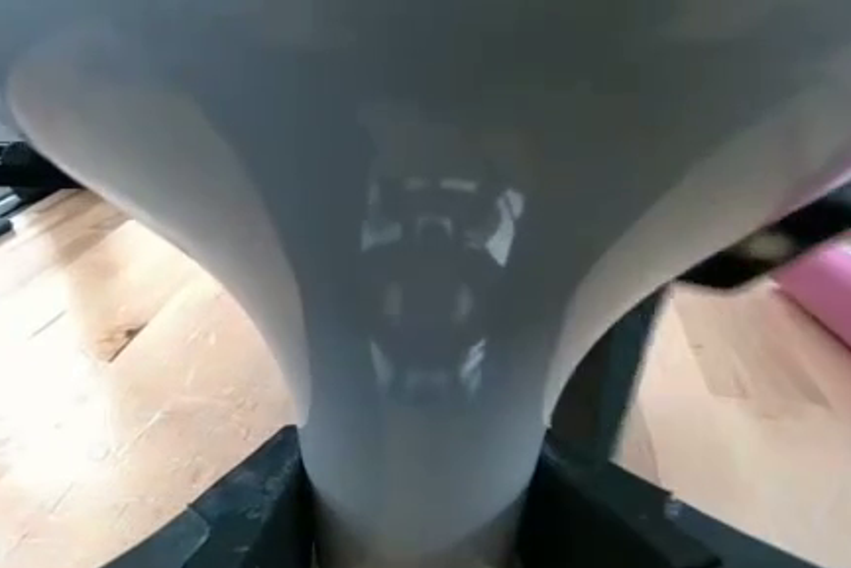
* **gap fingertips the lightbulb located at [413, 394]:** 43 mm.
